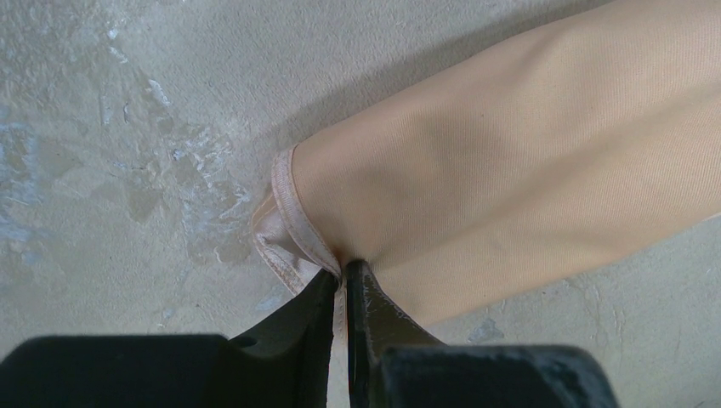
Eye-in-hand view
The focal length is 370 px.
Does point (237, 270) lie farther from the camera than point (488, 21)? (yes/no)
Yes
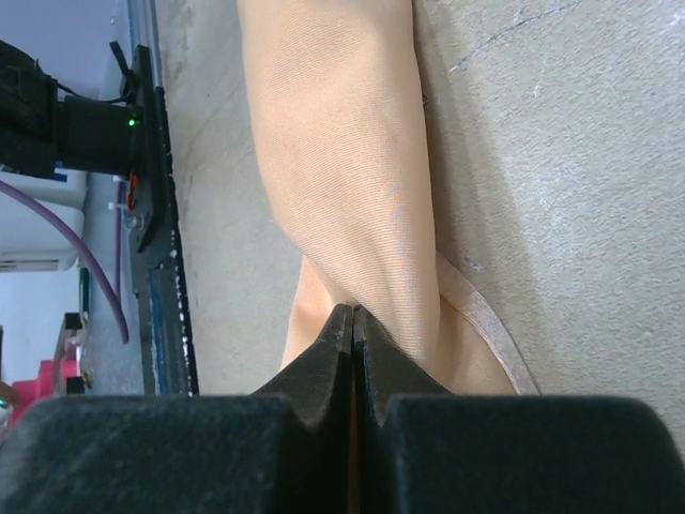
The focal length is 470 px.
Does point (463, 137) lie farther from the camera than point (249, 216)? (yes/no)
No
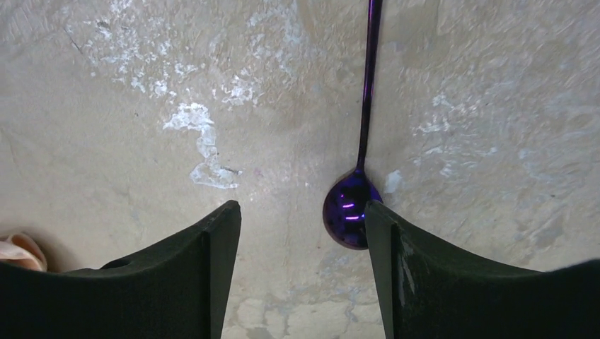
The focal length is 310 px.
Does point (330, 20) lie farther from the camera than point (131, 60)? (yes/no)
No
